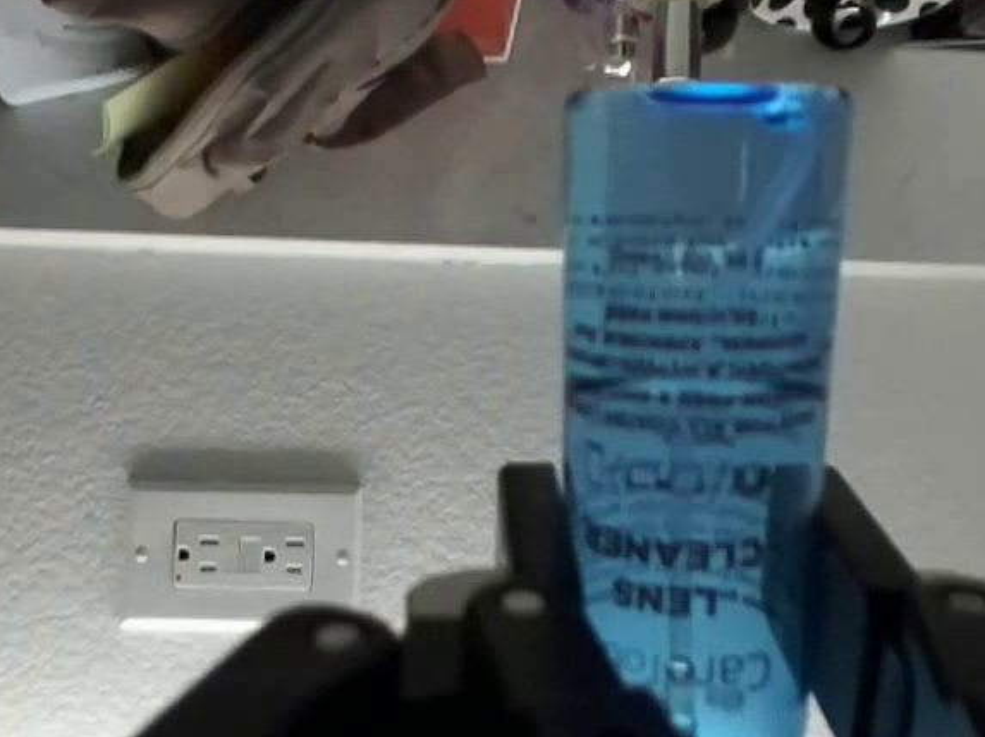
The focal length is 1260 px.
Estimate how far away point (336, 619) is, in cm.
12.0
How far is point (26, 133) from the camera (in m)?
0.603
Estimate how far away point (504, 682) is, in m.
0.110
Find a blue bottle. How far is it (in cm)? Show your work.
Pixel: (705, 164)
Endpoints: (566, 443), (822, 452)
Apparent span = sqrt((822 - 566)^2 + (452 - 443)^2) = 256 px
Physical span ≈ 3.0 cm
Distance = focal length * physical span / apparent span = 1260 * 3.0 / 256 = 14.8 cm
